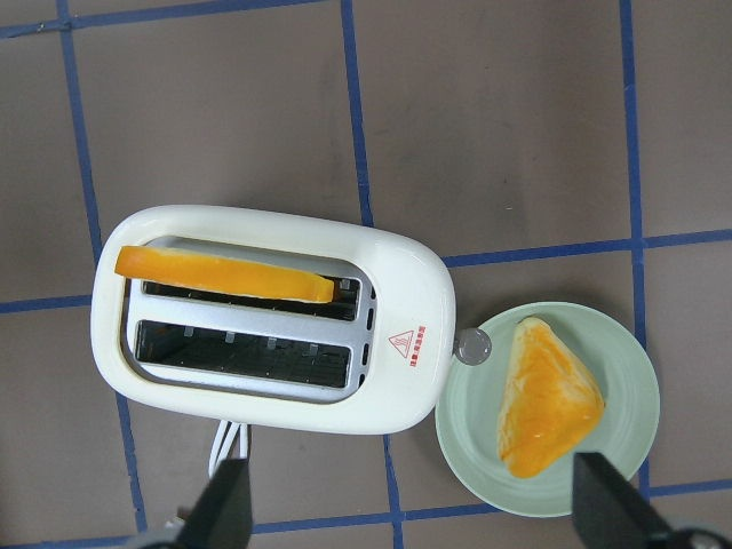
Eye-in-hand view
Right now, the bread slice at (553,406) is 13 in from the gripper tips.
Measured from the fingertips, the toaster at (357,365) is 6 in away.
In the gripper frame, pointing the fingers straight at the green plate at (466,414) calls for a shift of 3 in to the right and 4 in down.
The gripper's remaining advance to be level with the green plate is 13 in.
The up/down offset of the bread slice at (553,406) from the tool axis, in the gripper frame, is 3 in down.
